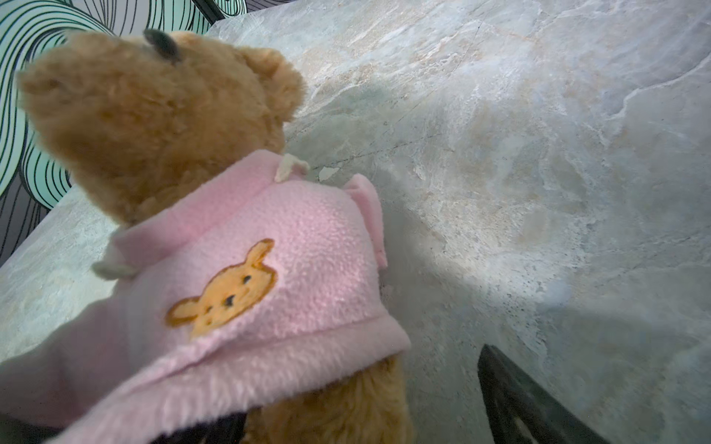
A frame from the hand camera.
I'm trying to figure out where the teddy bear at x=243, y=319 is compared to the tips of the gripper fingers. Can you give me x, y, z in inches? The axes follow the camera: x right, y down, z forward. (-1.3, -0.9, -1.0)
